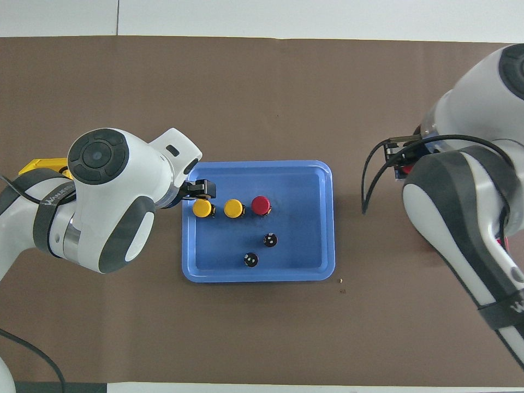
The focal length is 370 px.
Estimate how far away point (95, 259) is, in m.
0.446
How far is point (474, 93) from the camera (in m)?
0.378
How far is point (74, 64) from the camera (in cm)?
88.8
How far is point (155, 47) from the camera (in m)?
0.891
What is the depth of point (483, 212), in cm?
34.1
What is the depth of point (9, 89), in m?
0.886
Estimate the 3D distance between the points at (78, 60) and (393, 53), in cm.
75.0
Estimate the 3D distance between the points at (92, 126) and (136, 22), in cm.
27.5
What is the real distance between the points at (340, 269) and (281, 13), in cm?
63.0
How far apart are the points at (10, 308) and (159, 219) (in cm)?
37.9
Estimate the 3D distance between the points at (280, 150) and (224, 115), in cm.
15.9
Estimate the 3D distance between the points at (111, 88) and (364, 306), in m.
0.773
